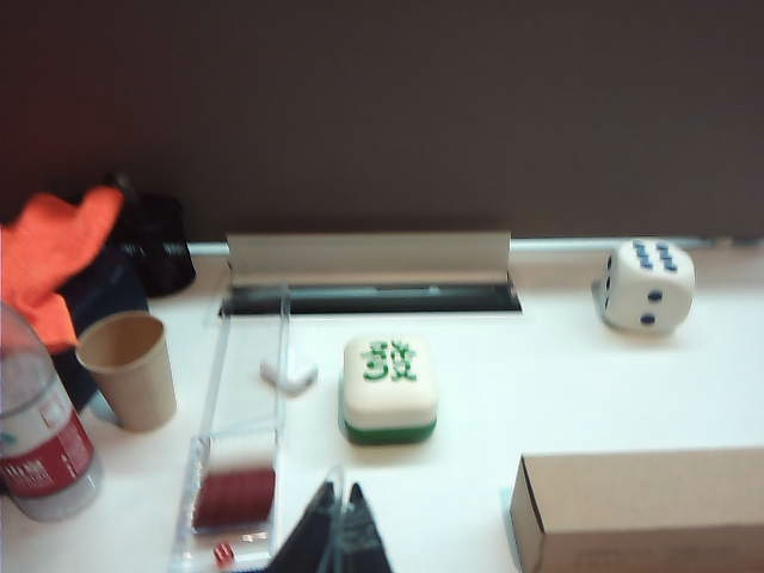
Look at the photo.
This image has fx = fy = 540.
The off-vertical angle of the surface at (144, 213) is 89°.
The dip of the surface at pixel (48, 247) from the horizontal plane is 10°.
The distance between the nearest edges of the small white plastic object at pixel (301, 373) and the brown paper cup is 83 mm.
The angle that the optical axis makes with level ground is 36°.
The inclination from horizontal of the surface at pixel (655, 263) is 1°.
